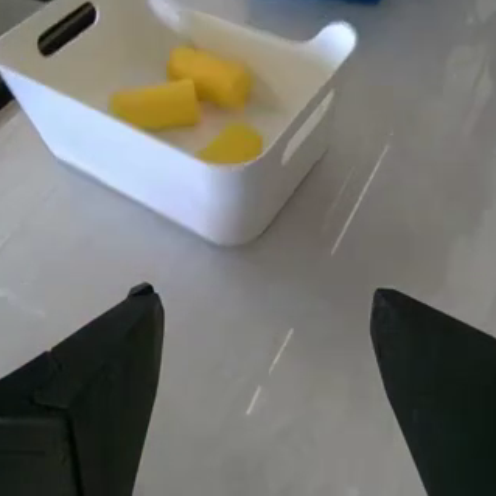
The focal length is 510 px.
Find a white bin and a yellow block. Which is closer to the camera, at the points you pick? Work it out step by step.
White bin: at (221, 199), depth: about 27.4 cm
Yellow block: at (224, 83), depth: about 35.9 cm
Compare the depths: 27.4 < 35.9
Closer: white bin
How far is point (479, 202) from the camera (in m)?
0.328
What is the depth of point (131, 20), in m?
0.384
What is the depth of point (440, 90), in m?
0.393
